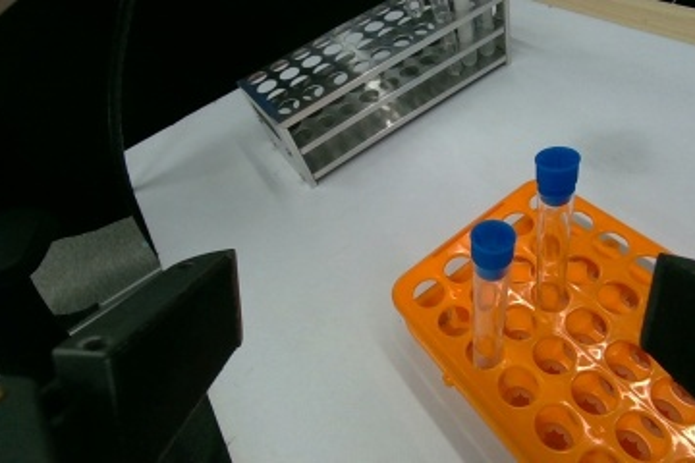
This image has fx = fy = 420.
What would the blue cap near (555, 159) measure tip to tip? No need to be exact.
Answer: 0.02m
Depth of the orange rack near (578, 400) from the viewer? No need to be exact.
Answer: 0.18m
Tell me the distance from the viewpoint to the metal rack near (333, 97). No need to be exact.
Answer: 0.34m
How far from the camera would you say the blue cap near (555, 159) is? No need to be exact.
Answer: 0.16m
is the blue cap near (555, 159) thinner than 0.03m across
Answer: yes
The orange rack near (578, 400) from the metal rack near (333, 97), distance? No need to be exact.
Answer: 0.28m
